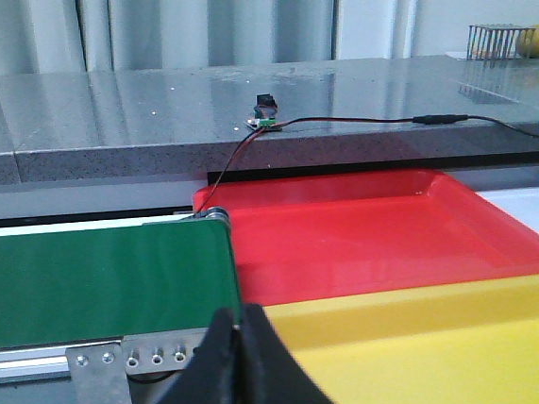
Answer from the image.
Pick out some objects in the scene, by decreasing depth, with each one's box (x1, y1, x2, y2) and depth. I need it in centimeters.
1. black wire basket: [466, 24, 535, 60], 108.6 cm
2. yellow round object: [516, 25, 539, 58], 104.9 cm
3. red tray: [207, 170, 539, 305], 52.8 cm

